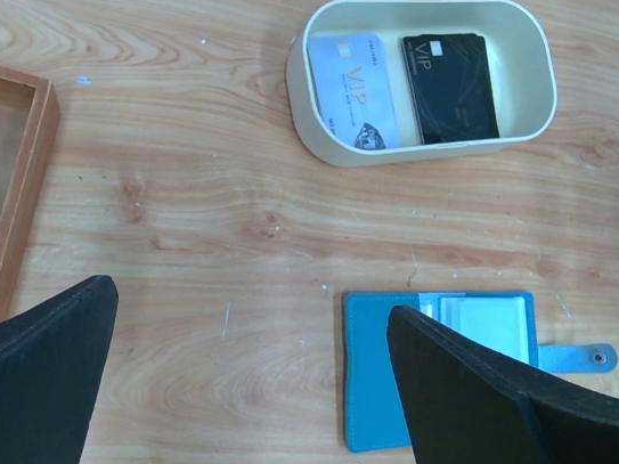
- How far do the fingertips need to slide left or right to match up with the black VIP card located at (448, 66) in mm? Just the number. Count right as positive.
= +147
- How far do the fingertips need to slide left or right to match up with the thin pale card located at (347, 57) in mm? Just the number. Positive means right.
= +66
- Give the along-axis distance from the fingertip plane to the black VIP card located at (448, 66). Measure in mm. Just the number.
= 263
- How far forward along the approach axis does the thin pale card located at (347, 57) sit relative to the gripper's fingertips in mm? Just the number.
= 246
